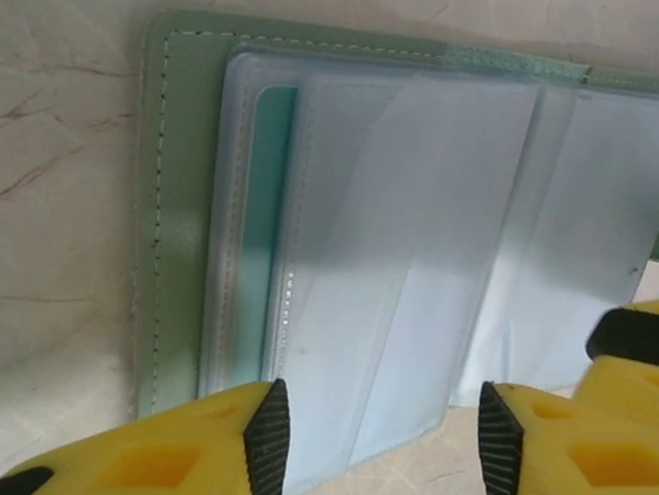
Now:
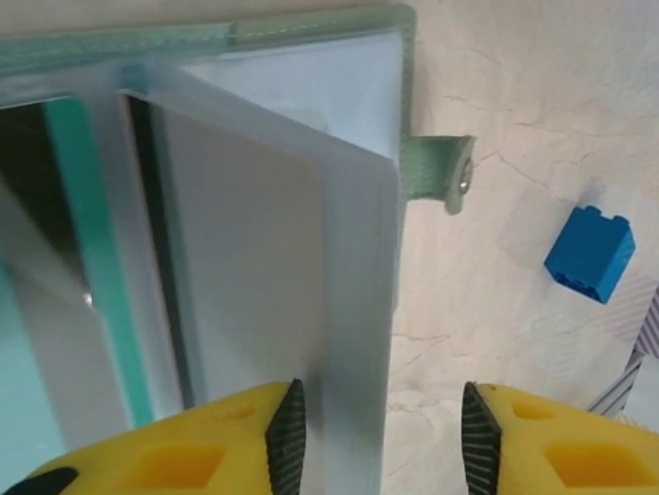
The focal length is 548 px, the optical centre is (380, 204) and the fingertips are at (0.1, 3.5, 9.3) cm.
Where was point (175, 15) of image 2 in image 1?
[551, 35]
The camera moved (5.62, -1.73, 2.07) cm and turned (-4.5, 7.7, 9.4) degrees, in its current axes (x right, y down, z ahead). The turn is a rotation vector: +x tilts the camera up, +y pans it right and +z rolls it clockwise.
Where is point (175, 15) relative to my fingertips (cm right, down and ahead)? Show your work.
In image 1: (551, 35)
Lens distortion: small
Corrected for the turn = (551, 35) rotated by (4.5, -7.7, -9.4) degrees = (444, -28)
Parallax in x = 444 - 175 = 269 px
Pixels from centre = 444 - 380 = 64 px
Depth = (focal length * move right - pixels from centre * move ahead) / parallax = (548 * 5.62 - 64 * 2.07) / 269 = (3079.76 - 132.48) / 269 = 2947.28 / 269 = 11.0 cm
Right of the camera = (x - centre x) * depth / focal length = (175 - 380) * 11.0 / 548 = -4.1 cm
Down from the camera = (y - centre y) * depth / focal length = (15 - 204) * 11.0 / 548 = -3.8 cm
From the fingertips = (right, down, depth) - fingertips = (-4.1, -3.8, 11.0) - (0.1, 3.5, 9.3) = (-4.2, -7.3, 1.7) cm
Would the fingertips close on that exact spot? no
